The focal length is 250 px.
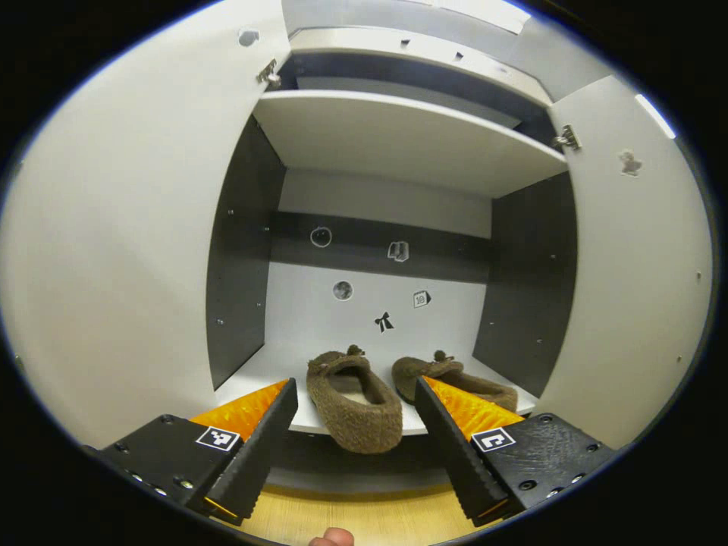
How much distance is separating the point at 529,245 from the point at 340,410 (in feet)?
1.415

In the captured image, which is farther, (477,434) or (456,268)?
(456,268)

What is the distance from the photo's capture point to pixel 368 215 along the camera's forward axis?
0.486 m

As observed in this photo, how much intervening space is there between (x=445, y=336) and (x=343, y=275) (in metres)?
0.284

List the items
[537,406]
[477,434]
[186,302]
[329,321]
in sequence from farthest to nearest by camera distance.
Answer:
[329,321] → [537,406] → [186,302] → [477,434]

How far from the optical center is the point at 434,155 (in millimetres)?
341

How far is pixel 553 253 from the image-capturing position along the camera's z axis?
0.311m

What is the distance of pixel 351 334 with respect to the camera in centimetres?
50.8

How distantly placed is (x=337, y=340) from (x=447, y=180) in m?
0.450

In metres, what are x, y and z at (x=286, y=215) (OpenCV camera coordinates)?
(-0.160, -0.134, 0.469)

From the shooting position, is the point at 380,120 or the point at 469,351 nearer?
the point at 380,120

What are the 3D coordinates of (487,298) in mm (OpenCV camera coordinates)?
(285, 66, 508)

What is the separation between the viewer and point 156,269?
0.135 m

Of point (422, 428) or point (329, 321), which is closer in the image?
point (422, 428)

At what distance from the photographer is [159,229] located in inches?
5.23

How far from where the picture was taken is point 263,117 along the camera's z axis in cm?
24.9

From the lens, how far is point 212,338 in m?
0.247

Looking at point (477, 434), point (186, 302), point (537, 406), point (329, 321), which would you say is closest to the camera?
point (477, 434)

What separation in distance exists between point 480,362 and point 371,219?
1.457 feet

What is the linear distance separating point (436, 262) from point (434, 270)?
1.9 cm

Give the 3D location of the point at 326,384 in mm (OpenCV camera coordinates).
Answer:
(-45, 151, 260)

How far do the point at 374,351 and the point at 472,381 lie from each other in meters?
0.281

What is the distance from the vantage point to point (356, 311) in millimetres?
504
